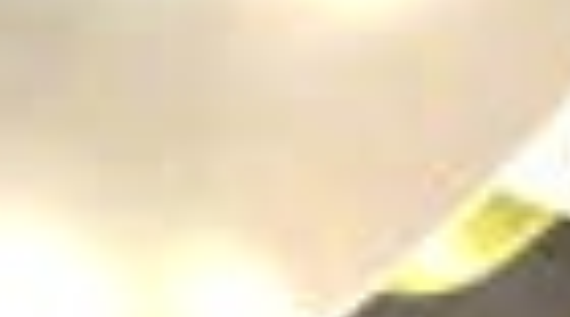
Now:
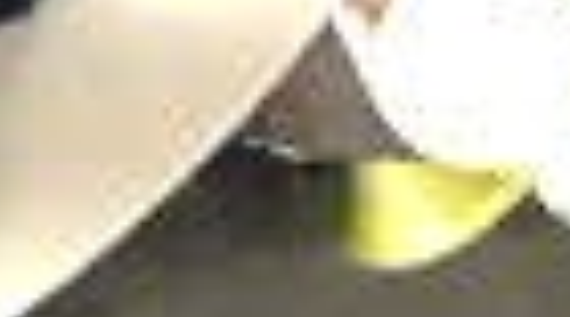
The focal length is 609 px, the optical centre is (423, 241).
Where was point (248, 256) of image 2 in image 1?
hidden
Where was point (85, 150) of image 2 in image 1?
[324, 195]
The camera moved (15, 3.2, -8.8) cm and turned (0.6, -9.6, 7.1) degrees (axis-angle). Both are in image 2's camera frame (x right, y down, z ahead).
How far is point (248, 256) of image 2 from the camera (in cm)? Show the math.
In image 1: hidden, so can't triangulate
Depth: about 116.0 cm
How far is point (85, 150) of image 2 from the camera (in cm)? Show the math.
In image 1: (324, 195)
Lens distortion: too large to triangulate
Depth: about 25.0 cm
